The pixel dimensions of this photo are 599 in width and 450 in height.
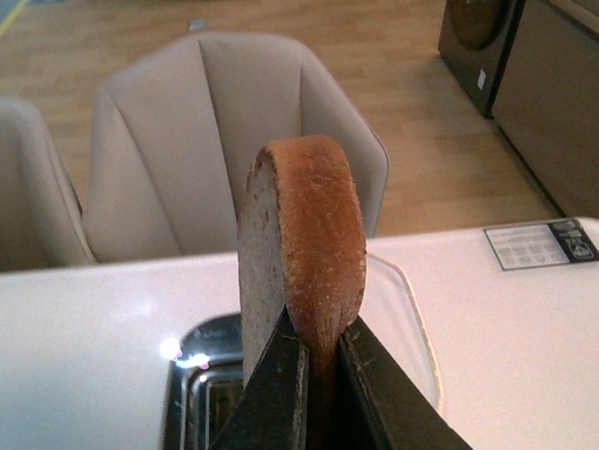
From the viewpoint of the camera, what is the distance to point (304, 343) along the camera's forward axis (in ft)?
0.27

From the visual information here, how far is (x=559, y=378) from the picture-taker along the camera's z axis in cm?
53.0

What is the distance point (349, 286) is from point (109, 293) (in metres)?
0.60

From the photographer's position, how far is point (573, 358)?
545mm

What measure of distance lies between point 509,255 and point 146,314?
485 mm

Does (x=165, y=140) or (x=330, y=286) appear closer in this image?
(x=330, y=286)

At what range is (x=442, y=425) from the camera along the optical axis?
0.07 metres

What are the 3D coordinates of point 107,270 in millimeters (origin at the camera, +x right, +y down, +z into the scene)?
(-270, 64, 648)

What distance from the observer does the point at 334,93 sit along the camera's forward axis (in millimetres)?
760

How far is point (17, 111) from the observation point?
653 mm

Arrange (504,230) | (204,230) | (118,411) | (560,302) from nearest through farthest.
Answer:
(118,411), (560,302), (504,230), (204,230)

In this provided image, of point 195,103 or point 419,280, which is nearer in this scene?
point 419,280

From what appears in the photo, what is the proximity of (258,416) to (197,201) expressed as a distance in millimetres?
766

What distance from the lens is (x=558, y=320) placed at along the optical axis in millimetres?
576

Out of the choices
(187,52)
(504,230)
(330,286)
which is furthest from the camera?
(187,52)

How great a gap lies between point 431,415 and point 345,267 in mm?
29

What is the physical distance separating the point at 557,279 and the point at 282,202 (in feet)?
2.04

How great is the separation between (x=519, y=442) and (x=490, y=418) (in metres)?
0.03

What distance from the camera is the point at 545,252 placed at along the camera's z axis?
0.64 metres

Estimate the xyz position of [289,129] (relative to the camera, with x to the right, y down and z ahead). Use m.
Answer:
(-0.018, -0.162, 0.793)

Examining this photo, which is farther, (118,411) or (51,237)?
(51,237)

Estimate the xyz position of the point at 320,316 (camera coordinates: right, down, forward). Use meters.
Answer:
(0.004, 0.016, 0.083)

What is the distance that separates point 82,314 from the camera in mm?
600
